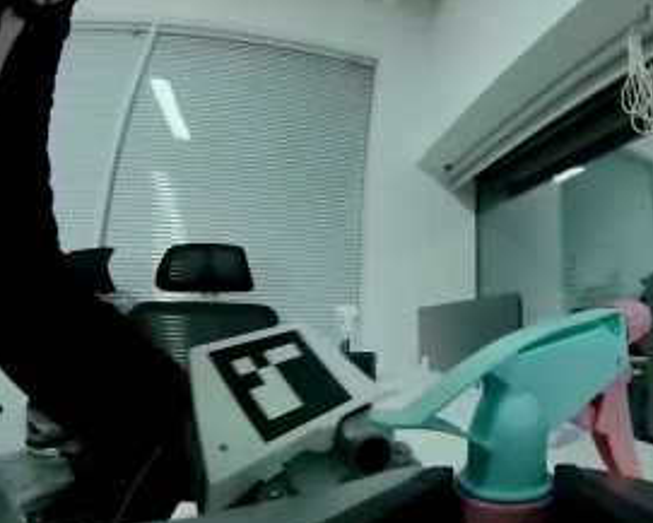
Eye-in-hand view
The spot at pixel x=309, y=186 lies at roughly 178 cm from the camera.
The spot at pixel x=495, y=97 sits 114 cm from the camera.
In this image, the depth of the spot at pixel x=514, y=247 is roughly 163 cm.
